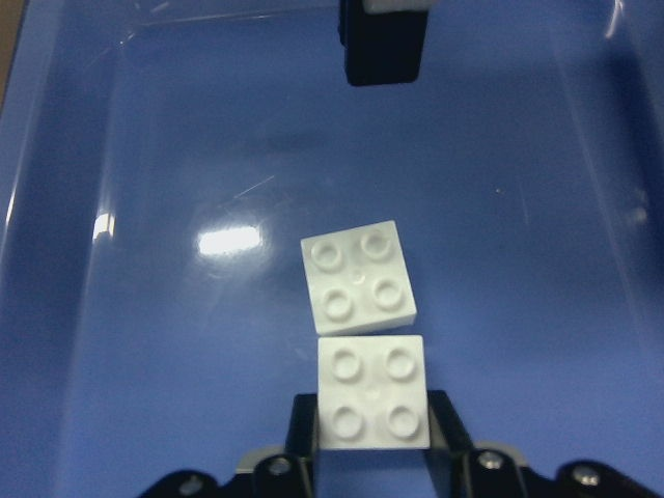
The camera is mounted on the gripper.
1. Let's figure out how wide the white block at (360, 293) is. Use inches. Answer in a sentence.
The white block at (360, 293) measures 1.2 inches across.
